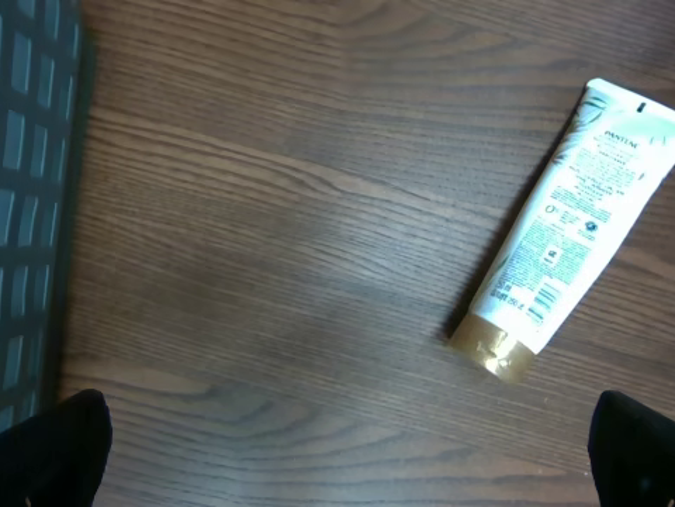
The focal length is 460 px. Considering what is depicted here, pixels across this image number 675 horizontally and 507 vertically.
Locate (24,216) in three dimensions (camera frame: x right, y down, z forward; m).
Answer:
(-0.159, -0.019, 0.232)

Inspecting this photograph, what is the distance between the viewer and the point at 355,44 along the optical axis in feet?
1.03

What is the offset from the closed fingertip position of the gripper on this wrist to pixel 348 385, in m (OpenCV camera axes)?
(0.007, 0.056, 0.216)

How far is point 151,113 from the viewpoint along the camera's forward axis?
1.015 feet

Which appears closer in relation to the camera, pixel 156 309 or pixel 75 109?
pixel 75 109

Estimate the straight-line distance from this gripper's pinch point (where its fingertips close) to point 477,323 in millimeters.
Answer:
201

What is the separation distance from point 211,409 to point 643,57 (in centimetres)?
38.9

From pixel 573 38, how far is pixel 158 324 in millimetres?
350

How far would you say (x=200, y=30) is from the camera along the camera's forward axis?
31.1 centimetres

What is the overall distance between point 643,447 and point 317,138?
0.27 m

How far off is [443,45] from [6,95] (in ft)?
0.85

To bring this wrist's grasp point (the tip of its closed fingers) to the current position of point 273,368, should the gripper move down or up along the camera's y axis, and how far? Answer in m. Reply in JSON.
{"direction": "down", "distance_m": 0.044}

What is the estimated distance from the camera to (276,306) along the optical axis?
31.0 centimetres

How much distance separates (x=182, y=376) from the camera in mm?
308

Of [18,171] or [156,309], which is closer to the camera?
[18,171]

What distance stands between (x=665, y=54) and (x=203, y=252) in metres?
0.35

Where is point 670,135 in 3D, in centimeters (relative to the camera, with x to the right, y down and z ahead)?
(20.9, -7.4, 28.2)

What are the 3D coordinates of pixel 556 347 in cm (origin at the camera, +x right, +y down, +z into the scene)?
(15.2, 6.5, 31.5)

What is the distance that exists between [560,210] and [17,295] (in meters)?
0.31

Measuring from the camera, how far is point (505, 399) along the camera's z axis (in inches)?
12.36

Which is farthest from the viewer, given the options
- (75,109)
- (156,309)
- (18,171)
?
(156,309)

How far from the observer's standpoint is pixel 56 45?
244mm

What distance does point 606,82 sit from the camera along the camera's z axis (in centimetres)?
30.8

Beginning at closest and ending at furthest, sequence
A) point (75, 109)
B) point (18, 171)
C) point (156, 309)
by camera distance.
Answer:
point (18, 171), point (75, 109), point (156, 309)

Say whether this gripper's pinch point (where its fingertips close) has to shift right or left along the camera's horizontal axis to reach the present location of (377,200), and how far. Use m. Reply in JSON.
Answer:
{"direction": "right", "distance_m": 0.027}

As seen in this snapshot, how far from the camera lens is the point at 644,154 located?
28.1 cm
